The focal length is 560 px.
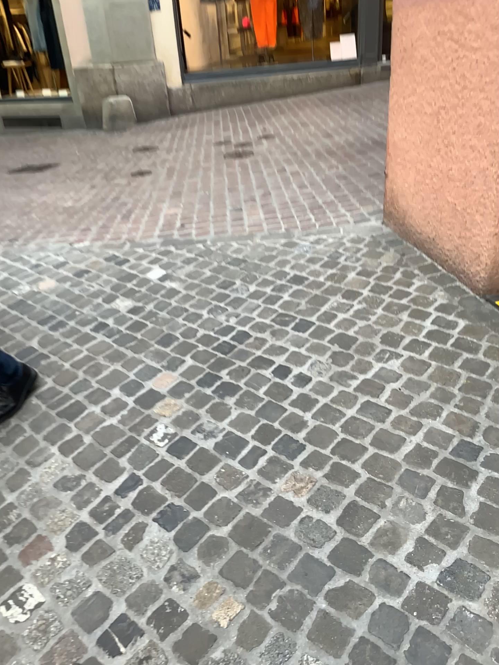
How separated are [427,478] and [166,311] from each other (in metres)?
1.55

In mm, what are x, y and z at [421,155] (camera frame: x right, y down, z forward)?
(837, -860, 2687)

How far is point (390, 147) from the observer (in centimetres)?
290

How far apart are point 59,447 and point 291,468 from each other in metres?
0.87

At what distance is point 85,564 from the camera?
5.29 feet

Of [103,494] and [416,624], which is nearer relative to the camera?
[416,624]

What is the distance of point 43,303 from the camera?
10.0 ft

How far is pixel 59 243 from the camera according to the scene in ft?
12.4

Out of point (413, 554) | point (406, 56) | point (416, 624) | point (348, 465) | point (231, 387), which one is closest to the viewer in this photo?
point (416, 624)

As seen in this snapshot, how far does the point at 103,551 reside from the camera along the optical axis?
64.6 inches

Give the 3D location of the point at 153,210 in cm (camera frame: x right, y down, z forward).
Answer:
(-74, -94, 425)

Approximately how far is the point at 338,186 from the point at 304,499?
2.91 metres

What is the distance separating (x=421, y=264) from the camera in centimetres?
284

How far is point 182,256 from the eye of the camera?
3306 millimetres

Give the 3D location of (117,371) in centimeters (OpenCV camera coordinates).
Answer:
(-57, 17, 240)

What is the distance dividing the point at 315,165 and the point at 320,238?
158 centimetres

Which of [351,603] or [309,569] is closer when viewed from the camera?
[351,603]

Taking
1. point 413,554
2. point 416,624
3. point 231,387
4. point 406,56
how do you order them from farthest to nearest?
point 406,56, point 231,387, point 413,554, point 416,624

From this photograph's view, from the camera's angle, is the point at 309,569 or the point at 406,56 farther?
the point at 406,56

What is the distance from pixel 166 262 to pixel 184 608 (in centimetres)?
217

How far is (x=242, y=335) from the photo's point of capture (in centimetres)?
250

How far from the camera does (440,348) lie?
2.23 meters

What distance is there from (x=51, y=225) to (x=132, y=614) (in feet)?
11.0
